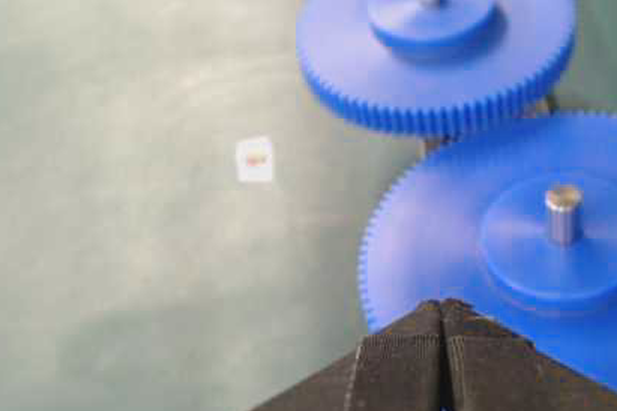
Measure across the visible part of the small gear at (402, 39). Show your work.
Actual size ≈ 12.2 cm
Endpoints: (296, 39), (572, 39)
Apparent size = 572 - 296 = 276 px
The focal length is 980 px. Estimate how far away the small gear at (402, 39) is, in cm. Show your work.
Depth = focal length × actual size / apparent size = 980 × 12.2 / 276 = 43.3 cm
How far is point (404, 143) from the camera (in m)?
0.48
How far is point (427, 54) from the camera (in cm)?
41.2
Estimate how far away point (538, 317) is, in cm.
34.4
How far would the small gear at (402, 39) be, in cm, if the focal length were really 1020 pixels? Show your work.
Depth = focal length × actual size / apparent size = 1020 × 12.2 / 276 = 45.1 cm
